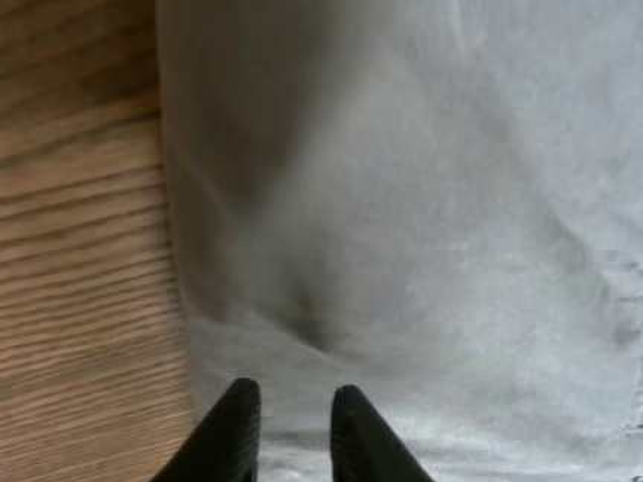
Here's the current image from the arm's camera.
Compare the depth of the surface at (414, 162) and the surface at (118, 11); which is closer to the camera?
the surface at (118, 11)

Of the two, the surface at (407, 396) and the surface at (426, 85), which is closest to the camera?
the surface at (426, 85)

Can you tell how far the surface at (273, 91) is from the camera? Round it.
5 inches

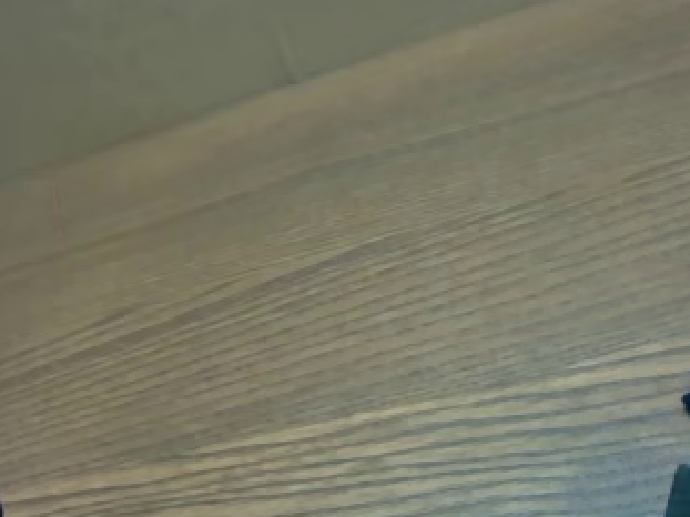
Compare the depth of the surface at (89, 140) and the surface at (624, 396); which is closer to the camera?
the surface at (624, 396)

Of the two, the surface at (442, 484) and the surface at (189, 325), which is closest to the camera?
the surface at (442, 484)

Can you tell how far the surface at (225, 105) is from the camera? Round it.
25 inches

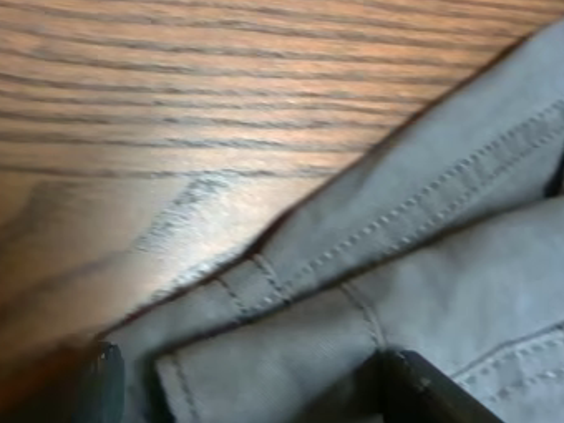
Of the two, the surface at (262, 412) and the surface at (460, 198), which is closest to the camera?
the surface at (262, 412)

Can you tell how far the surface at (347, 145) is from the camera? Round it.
5 inches

